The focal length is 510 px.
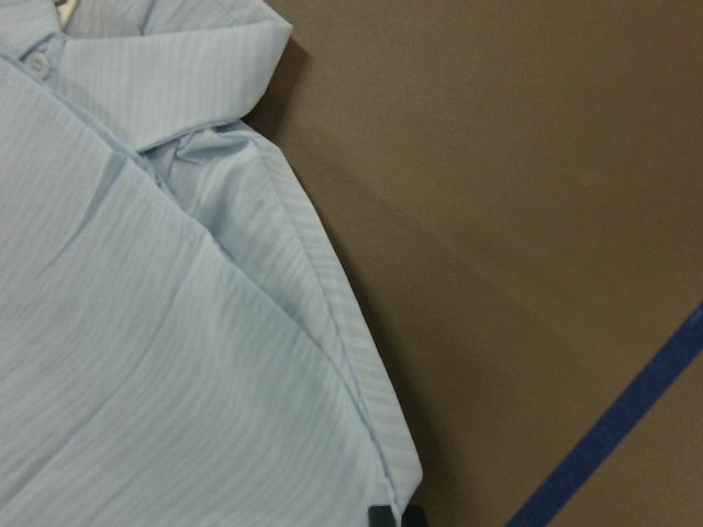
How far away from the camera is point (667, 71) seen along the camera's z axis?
0.577ft

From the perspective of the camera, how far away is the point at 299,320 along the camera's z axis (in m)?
0.183

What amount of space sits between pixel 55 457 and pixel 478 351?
177mm

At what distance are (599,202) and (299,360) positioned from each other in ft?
0.392

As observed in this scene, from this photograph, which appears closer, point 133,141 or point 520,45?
point 520,45

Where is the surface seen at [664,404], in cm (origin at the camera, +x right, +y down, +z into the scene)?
(10.4, 4.8, 17.0)

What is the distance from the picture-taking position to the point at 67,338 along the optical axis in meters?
0.214

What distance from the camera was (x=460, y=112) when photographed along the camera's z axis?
7.48 inches

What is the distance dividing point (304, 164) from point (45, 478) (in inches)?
6.61

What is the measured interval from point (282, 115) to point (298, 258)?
6.1cm

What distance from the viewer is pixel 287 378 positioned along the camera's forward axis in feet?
0.597

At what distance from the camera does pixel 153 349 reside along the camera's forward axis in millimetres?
204

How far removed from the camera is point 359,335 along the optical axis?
174 millimetres

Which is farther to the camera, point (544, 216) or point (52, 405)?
point (52, 405)

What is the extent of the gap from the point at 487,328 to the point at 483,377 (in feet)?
0.057

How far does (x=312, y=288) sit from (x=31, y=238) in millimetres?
133

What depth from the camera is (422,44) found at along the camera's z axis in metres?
0.195

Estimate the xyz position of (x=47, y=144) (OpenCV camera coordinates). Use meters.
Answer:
(-0.134, -0.052, 0.223)

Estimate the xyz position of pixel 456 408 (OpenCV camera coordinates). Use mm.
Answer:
(38, 53, 184)

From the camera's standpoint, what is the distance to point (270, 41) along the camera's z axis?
0.201 meters
